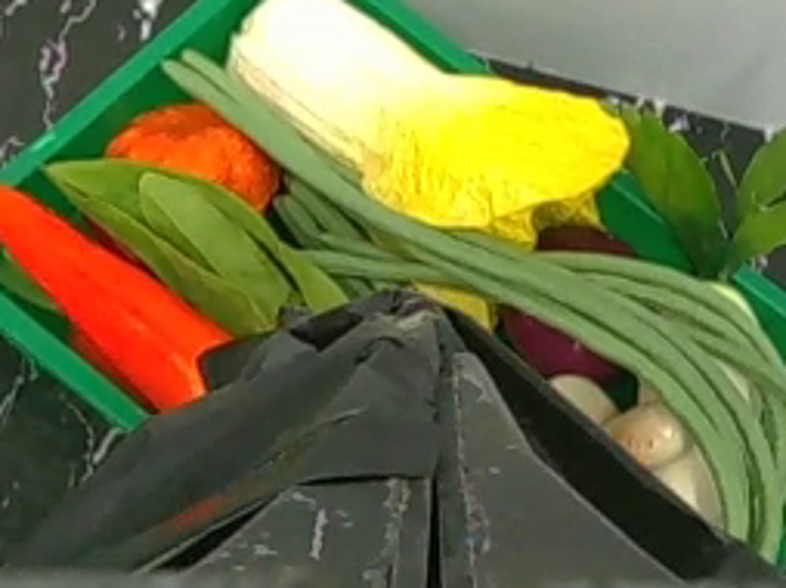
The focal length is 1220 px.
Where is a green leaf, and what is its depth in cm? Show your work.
Location: (663, 162)
Opposite edges: (630, 113), (723, 252)
Size in the image = √((723 - 630)² + (252 - 113)²) = 167 px
Physical size ≈ 7.9 cm
Depth = focal length × physical size / size in the image = 1220 × 7.9 / 167 = 57.7 cm
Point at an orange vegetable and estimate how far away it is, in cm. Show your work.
Location: (181, 137)
Opposite edges: (135, 123), (278, 173)
Size in the image = √((278 - 135)² + (173 - 123)²) = 151 px
Physical size ≈ 7.0 cm
Depth = focal length × physical size / size in the image = 1220 × 7.0 / 151 = 56.6 cm
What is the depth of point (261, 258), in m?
0.519
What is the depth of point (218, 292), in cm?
51.1
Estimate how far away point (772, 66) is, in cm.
64.4
